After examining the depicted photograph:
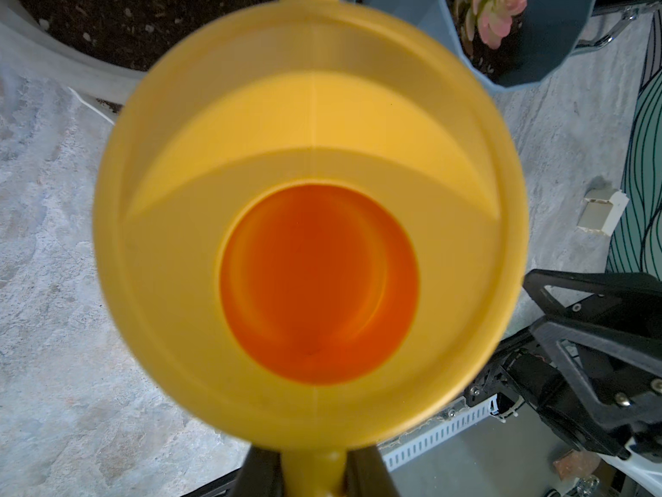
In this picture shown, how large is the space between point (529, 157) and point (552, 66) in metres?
0.223

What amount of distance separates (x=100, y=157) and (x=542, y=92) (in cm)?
49.7

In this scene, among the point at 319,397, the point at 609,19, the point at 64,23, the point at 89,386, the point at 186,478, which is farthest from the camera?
the point at 609,19

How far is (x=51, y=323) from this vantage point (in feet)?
0.753

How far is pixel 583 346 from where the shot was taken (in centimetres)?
19.9

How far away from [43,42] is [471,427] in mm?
645

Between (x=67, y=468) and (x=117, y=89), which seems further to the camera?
(x=67, y=468)

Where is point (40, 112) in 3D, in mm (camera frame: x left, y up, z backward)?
(212, 93, -197)

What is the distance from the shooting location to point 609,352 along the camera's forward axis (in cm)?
18.2

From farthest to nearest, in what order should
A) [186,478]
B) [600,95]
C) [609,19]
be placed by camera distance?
[600,95], [609,19], [186,478]

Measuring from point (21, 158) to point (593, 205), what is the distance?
69.1 cm

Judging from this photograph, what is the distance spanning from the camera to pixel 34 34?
0.322ft

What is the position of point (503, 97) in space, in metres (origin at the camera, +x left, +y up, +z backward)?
(-0.206, 0.171, -0.366)

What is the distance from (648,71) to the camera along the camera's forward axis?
49.9cm

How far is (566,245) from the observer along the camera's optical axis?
0.491m

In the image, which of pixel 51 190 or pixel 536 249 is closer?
pixel 51 190

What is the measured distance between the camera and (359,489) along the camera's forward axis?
5.6 cm

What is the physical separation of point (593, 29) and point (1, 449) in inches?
30.44

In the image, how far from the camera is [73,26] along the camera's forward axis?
131 mm

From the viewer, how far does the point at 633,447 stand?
34.9 centimetres

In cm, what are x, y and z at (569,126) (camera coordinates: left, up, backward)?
(-32.8, 15.8, -42.5)

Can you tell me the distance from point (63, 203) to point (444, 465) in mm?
630

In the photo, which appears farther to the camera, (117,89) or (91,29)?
(91,29)
